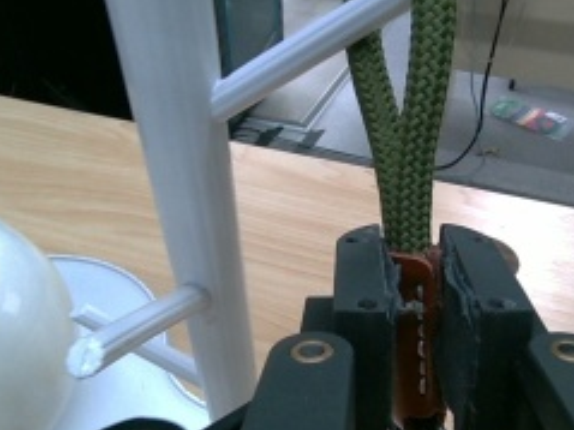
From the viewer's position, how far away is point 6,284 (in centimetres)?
20.6

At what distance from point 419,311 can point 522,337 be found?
2.1 centimetres

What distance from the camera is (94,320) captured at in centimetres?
18.7

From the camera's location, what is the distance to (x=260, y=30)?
1.829m

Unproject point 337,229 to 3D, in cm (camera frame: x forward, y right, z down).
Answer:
(37.9, 3.8, 1.1)

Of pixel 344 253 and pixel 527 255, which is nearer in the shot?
pixel 344 253

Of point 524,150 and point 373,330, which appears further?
point 524,150

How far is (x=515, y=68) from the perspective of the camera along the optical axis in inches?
52.91

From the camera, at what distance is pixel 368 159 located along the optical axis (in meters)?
1.659

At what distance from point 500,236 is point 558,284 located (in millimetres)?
56

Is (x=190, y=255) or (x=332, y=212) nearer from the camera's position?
(x=190, y=255)

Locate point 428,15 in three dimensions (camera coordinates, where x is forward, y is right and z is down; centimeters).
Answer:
(7.9, 2.2, -3.1)

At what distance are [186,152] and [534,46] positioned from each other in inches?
55.62

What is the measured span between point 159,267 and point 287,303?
9.0 cm

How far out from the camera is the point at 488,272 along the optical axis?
0.269 ft

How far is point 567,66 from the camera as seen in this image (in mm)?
1291

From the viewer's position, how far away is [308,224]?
1.264 feet
